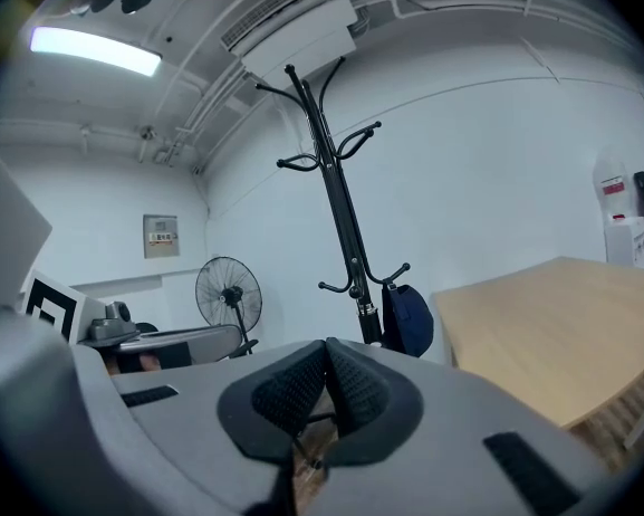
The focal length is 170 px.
how far away is the coat stand from the camera in this shot
Measure in feet. Somewhere near 1.4 ft.
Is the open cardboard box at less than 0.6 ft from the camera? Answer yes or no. I don't see an open cardboard box.
Depth of point (x=368, y=227) from the viewer in feet? Estimated at 4.0 ft.
how far away is point (x=200, y=319) from the camera in this shot
Measure in feet. Somewhere near 6.4 ft.
